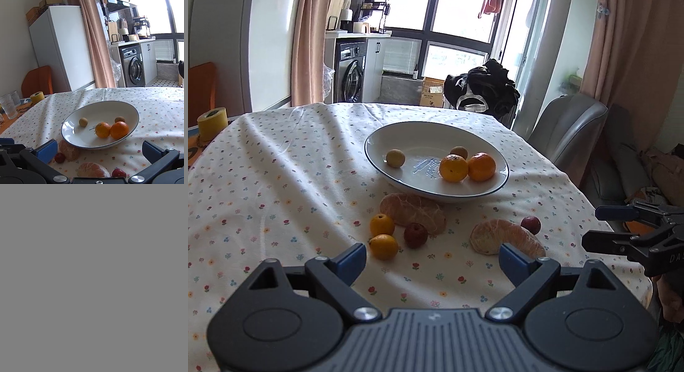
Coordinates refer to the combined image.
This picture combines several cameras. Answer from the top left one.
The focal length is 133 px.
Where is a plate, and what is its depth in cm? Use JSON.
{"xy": [124, 105], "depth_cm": 39.3}
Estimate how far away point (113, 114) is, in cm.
40.1
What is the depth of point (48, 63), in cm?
126.7
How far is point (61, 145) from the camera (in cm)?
32.1
